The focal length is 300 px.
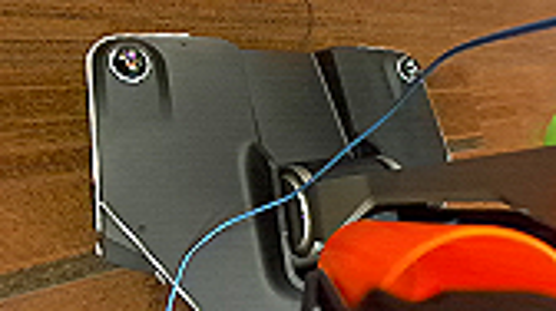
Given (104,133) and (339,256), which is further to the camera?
(104,133)

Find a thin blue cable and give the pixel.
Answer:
(362, 137)

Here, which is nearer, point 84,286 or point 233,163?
point 233,163

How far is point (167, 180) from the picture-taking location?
0.411 meters

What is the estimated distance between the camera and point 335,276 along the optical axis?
129mm

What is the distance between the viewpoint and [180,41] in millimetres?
475

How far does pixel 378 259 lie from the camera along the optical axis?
11.4 cm

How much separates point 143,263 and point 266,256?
0.517 feet

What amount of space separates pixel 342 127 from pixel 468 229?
48.4 centimetres

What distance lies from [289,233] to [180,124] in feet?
0.726

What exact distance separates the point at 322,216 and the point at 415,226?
9.38 inches

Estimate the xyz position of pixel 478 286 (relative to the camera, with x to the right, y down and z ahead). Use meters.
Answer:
(0.089, 0.058, 0.134)

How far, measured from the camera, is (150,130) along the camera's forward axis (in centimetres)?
42.3

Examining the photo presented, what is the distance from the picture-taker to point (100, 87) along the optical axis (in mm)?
410

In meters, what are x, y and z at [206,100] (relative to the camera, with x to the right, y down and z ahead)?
(-0.110, -0.084, 0.463)

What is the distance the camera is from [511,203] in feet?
0.616

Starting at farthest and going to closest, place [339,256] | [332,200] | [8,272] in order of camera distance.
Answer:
[8,272]
[332,200]
[339,256]

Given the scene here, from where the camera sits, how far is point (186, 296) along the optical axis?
0.375 metres
